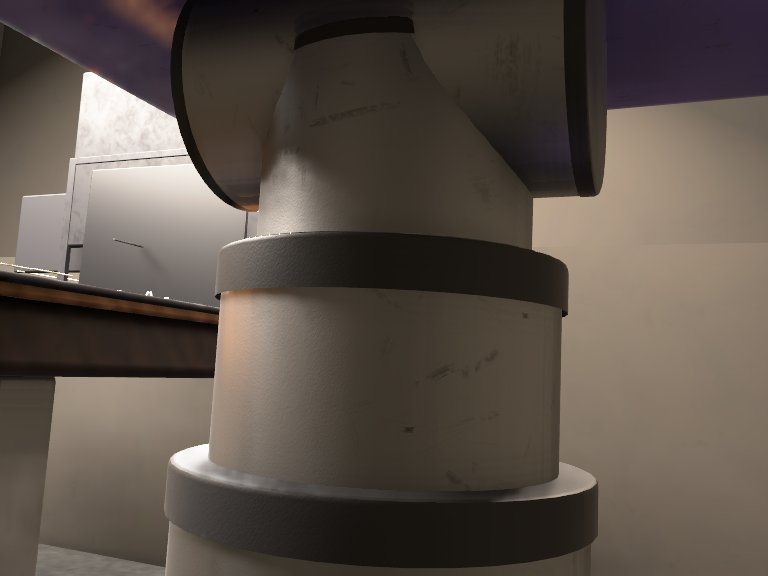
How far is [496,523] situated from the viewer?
171mm

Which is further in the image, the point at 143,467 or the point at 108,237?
the point at 143,467

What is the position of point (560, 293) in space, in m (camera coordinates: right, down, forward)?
(0.055, 0.002, 0.212)

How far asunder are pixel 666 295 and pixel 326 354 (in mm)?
1777

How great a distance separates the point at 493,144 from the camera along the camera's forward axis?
0.685ft

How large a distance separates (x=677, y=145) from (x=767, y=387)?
884 millimetres

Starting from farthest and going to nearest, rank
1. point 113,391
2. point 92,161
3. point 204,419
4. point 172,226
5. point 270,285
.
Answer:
point 113,391, point 204,419, point 92,161, point 172,226, point 270,285

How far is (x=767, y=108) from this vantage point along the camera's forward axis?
6.976 ft

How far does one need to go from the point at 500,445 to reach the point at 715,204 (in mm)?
2224

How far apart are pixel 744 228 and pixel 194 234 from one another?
5.382 feet

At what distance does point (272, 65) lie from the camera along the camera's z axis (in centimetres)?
22.2

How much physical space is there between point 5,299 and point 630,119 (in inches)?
87.84

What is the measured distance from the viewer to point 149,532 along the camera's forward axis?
2287mm

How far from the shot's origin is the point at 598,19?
226mm

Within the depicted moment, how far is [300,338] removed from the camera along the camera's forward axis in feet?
0.618

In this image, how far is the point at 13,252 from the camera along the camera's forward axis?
3246 mm

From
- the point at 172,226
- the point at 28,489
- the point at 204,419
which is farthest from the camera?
the point at 204,419

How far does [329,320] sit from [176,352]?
0.363 meters

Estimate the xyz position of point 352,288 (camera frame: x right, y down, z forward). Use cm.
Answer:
(-0.9, 0.0, 18.6)

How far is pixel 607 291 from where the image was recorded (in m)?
1.847

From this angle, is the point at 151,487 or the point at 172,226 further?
the point at 151,487

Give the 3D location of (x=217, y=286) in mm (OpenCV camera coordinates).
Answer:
(-54, 0, 221)

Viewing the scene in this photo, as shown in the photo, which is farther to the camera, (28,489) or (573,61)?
(28,489)
